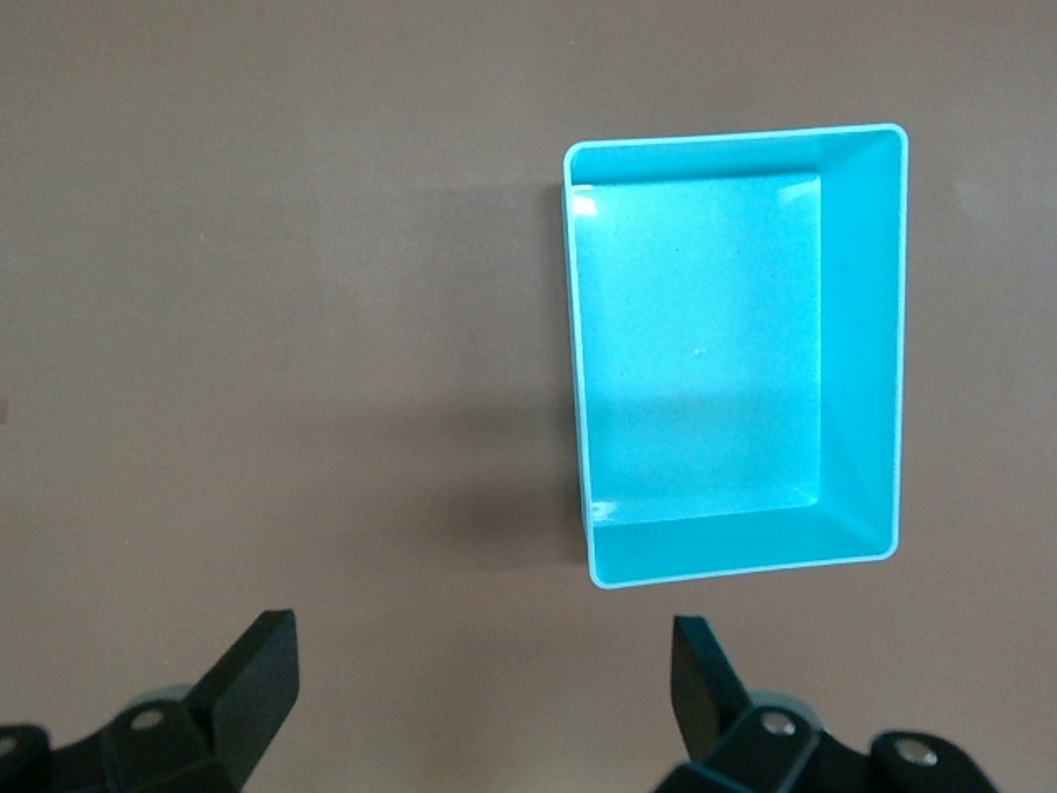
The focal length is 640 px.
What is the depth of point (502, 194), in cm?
52.9
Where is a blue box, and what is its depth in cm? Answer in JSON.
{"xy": [739, 260], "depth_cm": 54.9}
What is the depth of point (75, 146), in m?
0.502
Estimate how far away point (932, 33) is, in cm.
53.4
